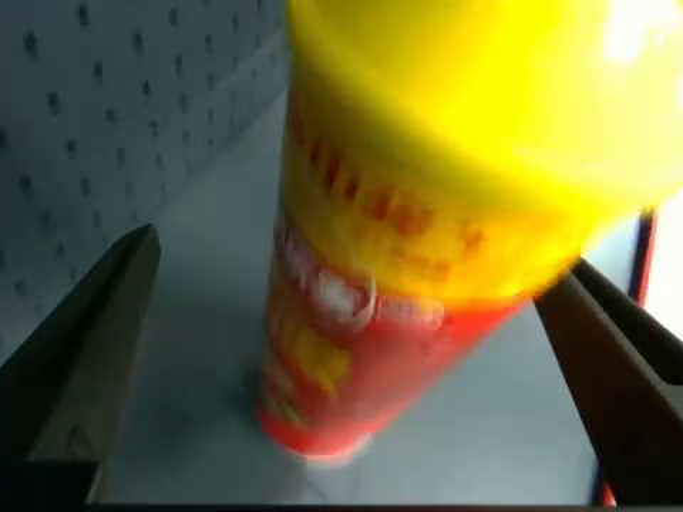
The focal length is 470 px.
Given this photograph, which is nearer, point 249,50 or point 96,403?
point 96,403

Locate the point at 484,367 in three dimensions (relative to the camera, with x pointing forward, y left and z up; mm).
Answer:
(278, -83, -66)

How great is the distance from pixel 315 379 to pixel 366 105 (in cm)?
9.3

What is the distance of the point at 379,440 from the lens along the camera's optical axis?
0.800 feet

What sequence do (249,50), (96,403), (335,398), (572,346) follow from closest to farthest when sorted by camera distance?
(96,403) → (572,346) → (335,398) → (249,50)

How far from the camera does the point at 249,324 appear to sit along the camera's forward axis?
0.875ft

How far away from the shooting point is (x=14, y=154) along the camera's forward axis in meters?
0.181

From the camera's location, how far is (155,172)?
0.275 m

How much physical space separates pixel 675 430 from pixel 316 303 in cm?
6.6

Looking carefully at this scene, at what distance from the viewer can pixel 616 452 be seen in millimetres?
91

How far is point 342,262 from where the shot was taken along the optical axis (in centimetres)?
8.7

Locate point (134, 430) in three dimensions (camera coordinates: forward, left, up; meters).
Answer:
(0.223, 0.103, -0.087)

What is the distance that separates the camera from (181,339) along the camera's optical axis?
0.834ft

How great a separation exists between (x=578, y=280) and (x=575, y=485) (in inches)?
7.66

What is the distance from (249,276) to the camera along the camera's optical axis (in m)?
0.285

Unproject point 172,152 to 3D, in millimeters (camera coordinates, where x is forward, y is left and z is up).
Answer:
(283, 105, 64)

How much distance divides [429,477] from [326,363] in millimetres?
151

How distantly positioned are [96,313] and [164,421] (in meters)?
0.163

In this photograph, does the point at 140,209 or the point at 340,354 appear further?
the point at 140,209

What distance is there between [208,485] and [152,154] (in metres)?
0.183

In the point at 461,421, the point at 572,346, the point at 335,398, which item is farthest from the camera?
the point at 461,421

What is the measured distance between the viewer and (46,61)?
0.576 ft

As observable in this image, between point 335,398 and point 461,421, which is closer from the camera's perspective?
point 335,398
